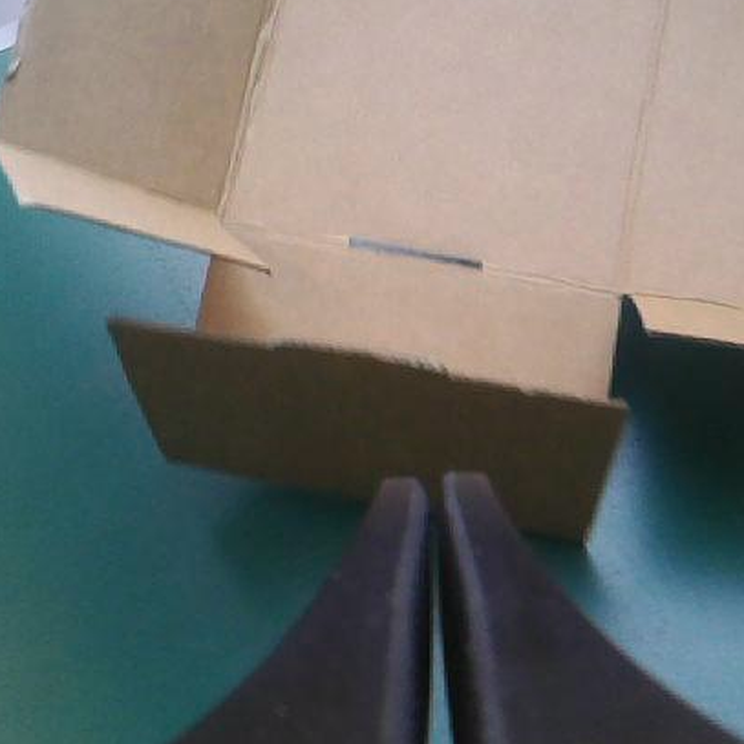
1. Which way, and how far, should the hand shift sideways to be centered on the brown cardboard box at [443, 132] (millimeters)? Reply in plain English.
Measured left/right from the fingertips, the brown cardboard box at [443, 132] sits 10 millimeters to the right.
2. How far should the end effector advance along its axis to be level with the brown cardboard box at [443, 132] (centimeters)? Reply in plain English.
The forward offset of the brown cardboard box at [443, 132] from the gripper's fingertips along the tool axis is 29.4 centimeters.
